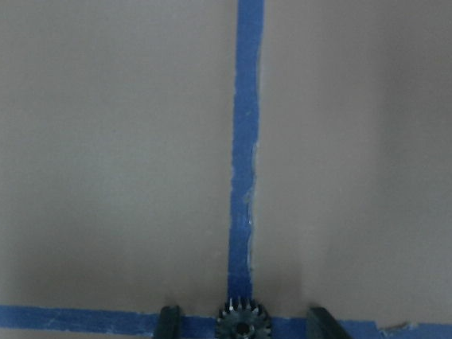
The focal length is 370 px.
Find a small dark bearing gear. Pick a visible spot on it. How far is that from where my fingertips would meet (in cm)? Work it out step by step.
Where the fingertips would meet: pixel (243, 324), depth ~ 16.0 cm
Small dark bearing gear: pixel (243, 324), depth ~ 14.4 cm
Ahead = object depth - fingertip depth = 14.4 - 16.0 = -1.6 cm
Right of the fingertips ~ -0.1 cm
Down from the fingertips ~ -0.6 cm
Total distance = sqrt(ahead**2 + right**2 + down**2) = sqrt((-1.6)**2 + (-0.1)**2 + (-0.6)**2) = 1.7 cm
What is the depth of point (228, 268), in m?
0.148
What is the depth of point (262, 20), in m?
0.139
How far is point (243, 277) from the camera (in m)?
0.148
